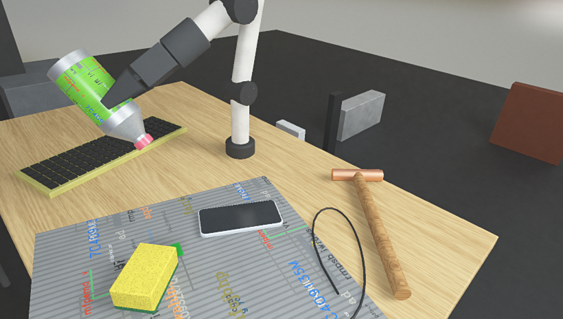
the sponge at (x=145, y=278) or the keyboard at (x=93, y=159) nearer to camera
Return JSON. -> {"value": "sponge"}
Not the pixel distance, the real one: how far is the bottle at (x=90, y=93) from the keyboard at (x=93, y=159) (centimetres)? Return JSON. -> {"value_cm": 29.4}
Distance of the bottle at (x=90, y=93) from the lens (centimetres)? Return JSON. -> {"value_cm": 51.1}
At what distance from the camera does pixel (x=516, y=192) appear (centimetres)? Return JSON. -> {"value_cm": 226.0}
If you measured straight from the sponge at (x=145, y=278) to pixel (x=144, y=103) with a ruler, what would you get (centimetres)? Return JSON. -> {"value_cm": 73.3}
